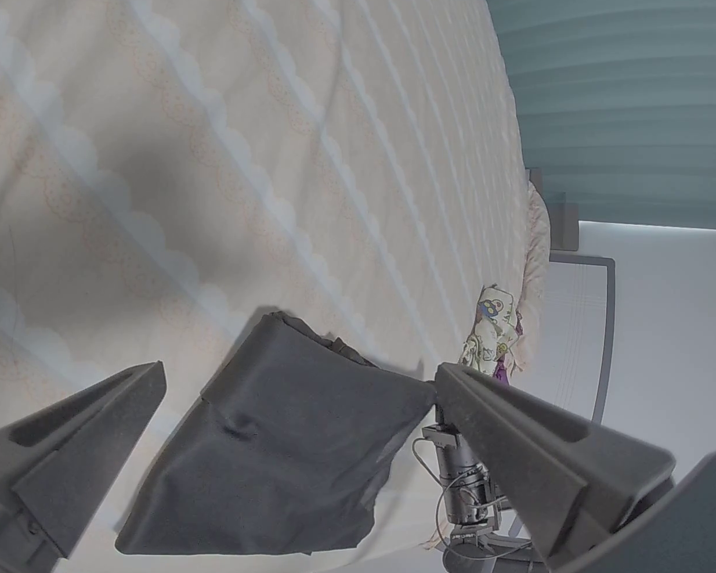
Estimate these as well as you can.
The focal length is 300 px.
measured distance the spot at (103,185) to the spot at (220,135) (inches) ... 2.9
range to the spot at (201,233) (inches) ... 6.1
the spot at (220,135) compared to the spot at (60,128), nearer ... spot at (60,128)
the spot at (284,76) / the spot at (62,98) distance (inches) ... 5.7
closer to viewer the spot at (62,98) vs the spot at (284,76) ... spot at (62,98)
